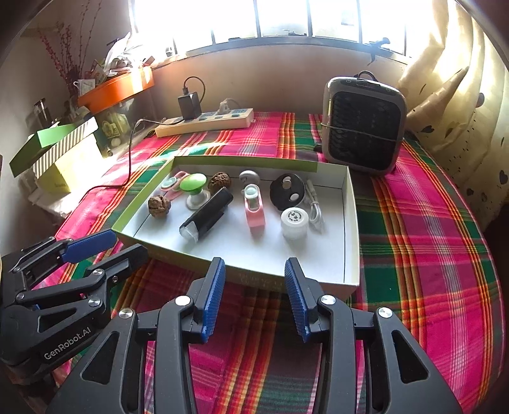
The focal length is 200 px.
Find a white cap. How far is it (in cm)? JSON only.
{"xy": [294, 217], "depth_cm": 18.4}
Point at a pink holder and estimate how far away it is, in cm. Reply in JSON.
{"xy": [253, 204], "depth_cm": 20.3}
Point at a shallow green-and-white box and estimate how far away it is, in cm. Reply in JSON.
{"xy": [255, 258], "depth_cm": 18.0}
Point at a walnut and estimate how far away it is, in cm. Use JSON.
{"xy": [159, 204], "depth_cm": 21.1}
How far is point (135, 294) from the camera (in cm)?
16.1
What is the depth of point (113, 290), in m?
0.16
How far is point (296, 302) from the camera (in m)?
0.09
